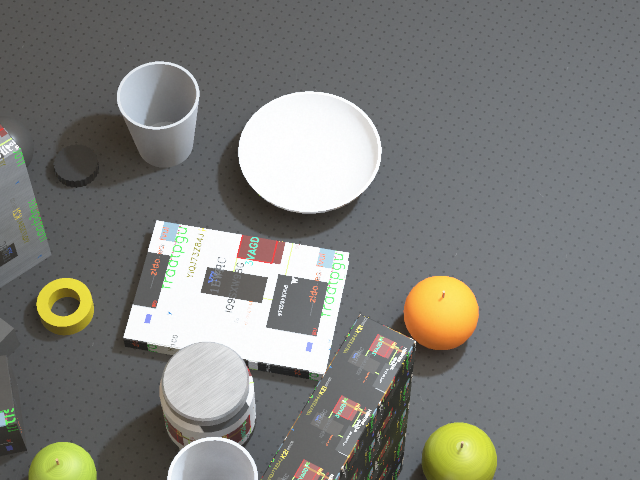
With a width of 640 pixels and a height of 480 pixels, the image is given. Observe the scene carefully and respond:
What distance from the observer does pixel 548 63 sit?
6.009 ft

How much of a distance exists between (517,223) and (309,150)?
0.23m

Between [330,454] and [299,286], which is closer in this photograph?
[330,454]

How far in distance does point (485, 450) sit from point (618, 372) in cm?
18.7

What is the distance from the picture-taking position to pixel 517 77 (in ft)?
5.98

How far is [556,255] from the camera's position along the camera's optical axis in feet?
5.61

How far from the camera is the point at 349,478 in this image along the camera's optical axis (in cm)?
134.7

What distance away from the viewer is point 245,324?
5.417 feet

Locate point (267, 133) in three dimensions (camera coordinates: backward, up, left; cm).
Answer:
(-176.5, 11.3, 5.6)

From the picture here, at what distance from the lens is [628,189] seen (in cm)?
175.0

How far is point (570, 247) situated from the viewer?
1715 millimetres

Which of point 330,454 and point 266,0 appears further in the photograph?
point 266,0

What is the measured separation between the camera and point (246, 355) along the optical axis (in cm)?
163.4

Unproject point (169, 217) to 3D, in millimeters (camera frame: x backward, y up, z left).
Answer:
(-1734, 23, 157)

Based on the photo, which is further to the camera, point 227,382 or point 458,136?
point 458,136

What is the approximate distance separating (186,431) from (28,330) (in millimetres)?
230

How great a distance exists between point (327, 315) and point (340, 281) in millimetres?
41
